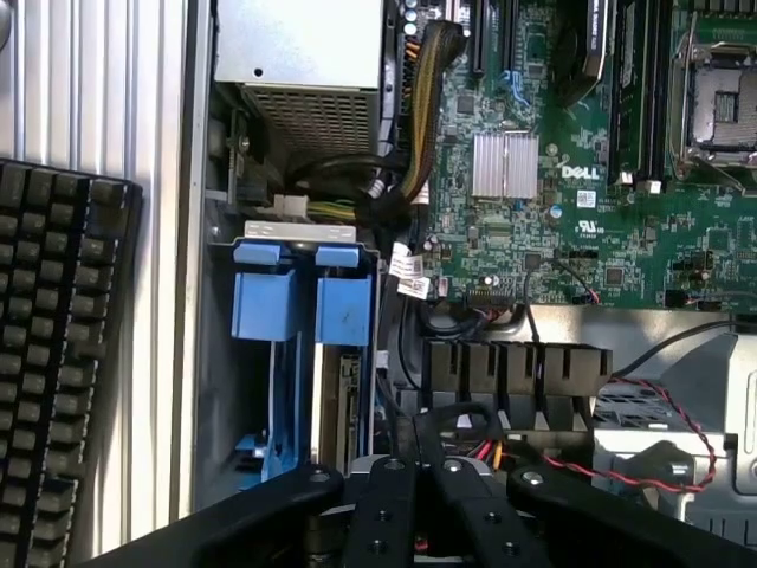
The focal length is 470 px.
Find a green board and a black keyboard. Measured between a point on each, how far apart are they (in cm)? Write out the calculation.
Green board: pixel (640, 236), depth ~ 32.7 cm
Black keyboard: pixel (66, 221), depth ~ 30.8 cm
Difference in the image plane ~ 39.4 cm
Depth difference = 32.7 - 30.8 = 1.9 cm
Total distance = sqrt(difference in the image plane**2 + depth difference**2) = sqrt(39.4**2 + 1.9**2) = 39.4 cm
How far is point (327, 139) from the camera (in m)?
0.241
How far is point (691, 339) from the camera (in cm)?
32.9
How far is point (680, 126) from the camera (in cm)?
32.3
